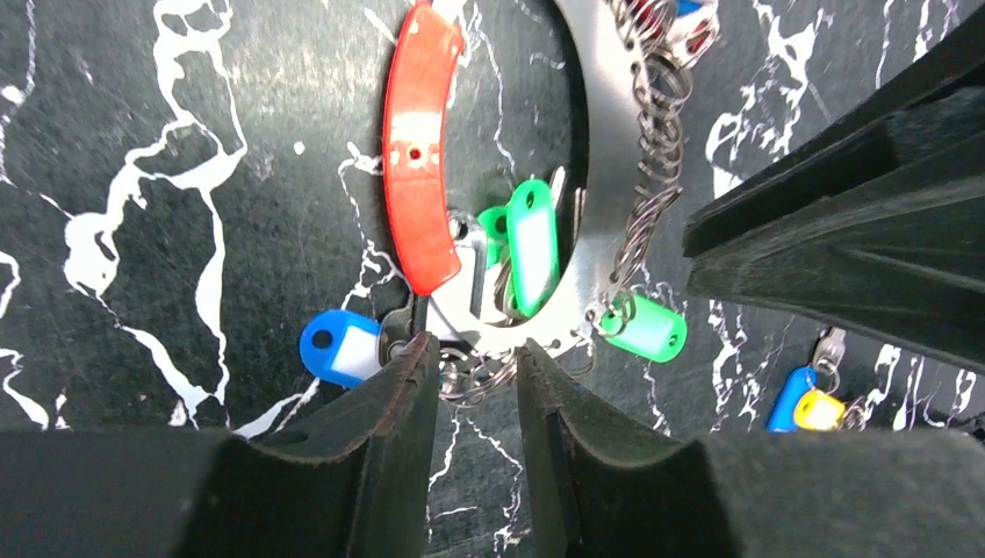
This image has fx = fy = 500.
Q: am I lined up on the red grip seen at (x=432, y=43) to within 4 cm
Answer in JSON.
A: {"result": false}
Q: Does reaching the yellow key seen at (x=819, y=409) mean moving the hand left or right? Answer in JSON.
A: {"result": "right"}
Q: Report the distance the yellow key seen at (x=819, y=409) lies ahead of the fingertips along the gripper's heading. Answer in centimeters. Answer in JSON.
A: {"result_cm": 3.8}
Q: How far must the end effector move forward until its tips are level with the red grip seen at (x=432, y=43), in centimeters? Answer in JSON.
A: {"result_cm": 5.9}
